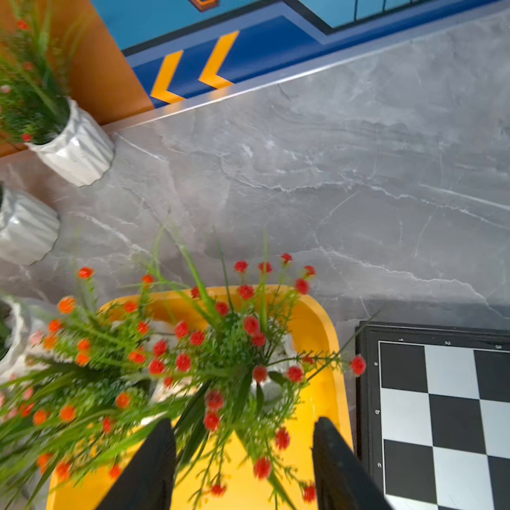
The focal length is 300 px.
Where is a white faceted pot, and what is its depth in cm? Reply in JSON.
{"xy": [78, 153], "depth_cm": 42.0}
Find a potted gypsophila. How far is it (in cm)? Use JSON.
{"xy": [18, 75], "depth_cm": 33.7}
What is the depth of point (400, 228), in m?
0.331
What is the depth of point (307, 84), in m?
0.429
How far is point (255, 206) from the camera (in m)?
0.385
